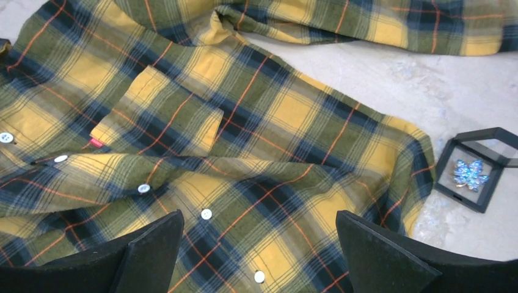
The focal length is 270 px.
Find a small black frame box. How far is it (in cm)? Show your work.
Location: (449, 190)
Endpoints: (445, 145), (500, 176)
Apparent size = √((500 − 445)² + (176 − 145)²) = 63 px
Real size ≈ 7.6 cm
Depth = focal length × real size ÷ apparent size = 270 × 7.6 ÷ 63 = 32.6 cm
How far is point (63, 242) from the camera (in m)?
0.33
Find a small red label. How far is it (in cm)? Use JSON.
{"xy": [96, 143], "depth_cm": 33.9}
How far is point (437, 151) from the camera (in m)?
0.34
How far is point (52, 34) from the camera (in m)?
0.34
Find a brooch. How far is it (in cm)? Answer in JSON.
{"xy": [470, 175], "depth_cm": 32.3}
